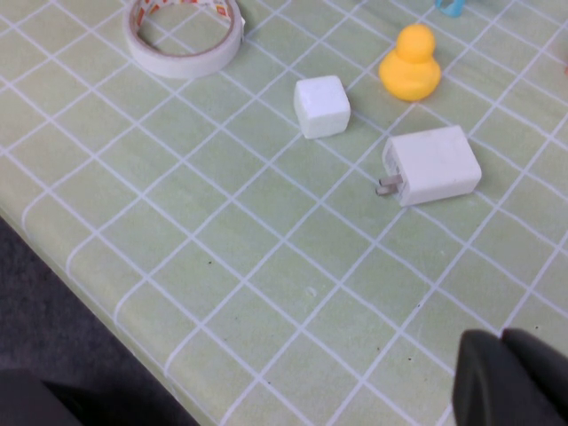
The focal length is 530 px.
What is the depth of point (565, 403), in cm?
8.5
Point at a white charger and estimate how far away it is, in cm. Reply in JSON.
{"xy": [432, 165], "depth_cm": 36.9}
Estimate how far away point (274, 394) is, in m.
0.32
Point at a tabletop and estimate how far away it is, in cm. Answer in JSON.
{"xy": [267, 267], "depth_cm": 36.1}
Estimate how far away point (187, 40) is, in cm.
44.8
